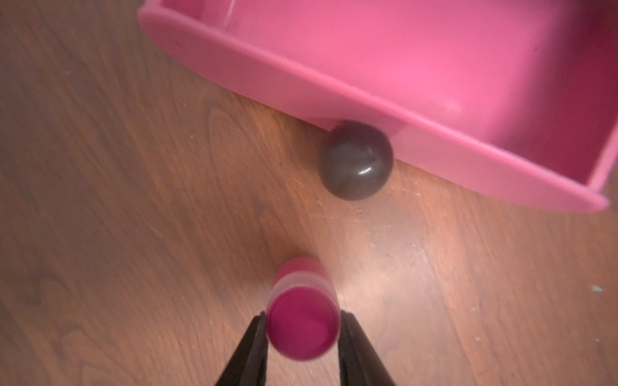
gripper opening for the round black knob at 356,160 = 3.0 cm
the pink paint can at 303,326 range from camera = 8.5 cm
